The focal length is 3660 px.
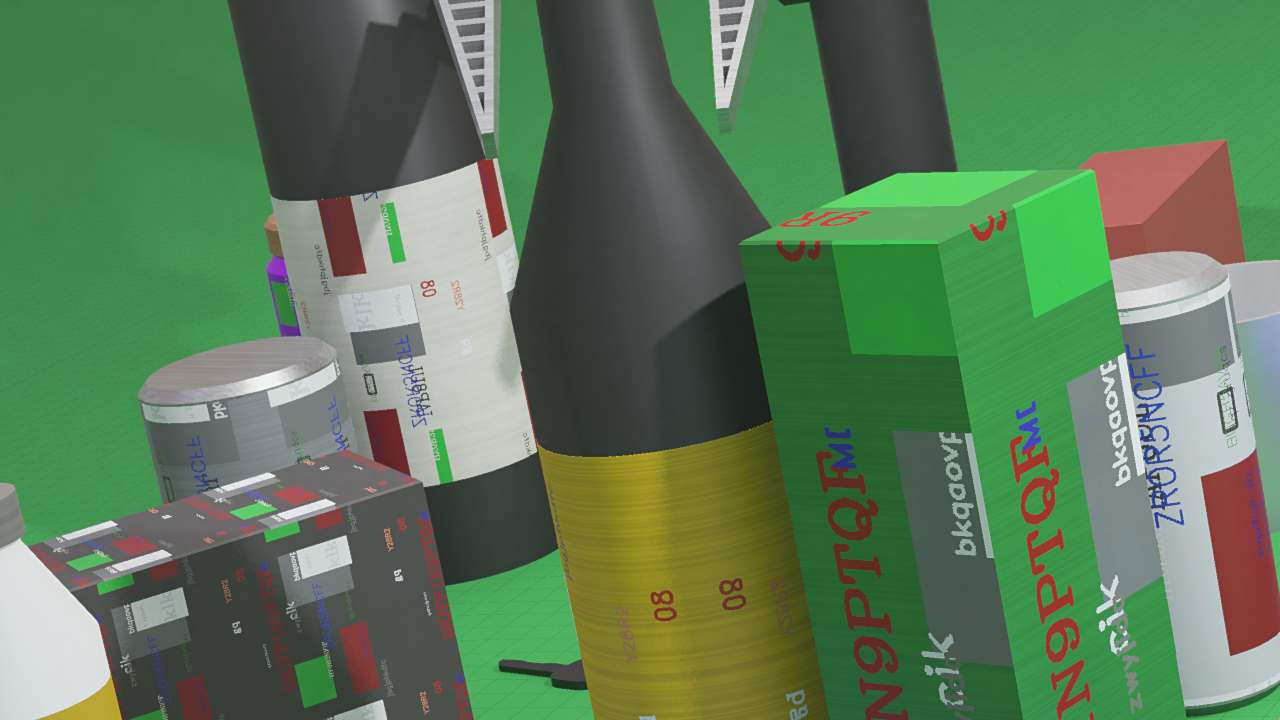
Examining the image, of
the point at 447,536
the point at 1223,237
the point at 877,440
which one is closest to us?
the point at 877,440

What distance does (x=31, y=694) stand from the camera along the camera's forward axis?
3.376 feet

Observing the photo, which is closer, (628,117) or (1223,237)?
(628,117)

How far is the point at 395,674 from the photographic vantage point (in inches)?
45.87

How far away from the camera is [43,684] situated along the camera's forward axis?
1030 millimetres

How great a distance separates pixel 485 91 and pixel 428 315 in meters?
0.145

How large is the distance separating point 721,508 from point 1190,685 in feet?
0.723

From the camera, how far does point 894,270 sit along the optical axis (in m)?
0.876

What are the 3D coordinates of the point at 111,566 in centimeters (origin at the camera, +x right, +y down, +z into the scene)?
(-16.3, 6.4, 113.1)

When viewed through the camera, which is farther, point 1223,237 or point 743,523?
point 1223,237

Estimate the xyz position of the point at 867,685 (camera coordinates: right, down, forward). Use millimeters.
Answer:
(57, 82, 924)

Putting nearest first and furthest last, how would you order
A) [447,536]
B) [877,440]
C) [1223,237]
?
[877,440] < [447,536] < [1223,237]

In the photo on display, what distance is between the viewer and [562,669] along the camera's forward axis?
1260 mm

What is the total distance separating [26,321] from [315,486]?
929mm

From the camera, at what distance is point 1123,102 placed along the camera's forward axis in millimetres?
2070

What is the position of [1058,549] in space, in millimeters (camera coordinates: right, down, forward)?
(103, 47, 901)

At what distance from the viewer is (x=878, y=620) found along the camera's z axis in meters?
0.914

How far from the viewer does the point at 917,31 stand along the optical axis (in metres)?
1.629

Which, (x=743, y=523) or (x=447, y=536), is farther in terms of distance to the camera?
(x=447, y=536)

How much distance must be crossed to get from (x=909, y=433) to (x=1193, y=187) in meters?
0.604

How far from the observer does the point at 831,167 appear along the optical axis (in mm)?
2052

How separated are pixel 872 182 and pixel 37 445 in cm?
43.1

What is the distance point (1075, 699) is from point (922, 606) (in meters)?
0.045
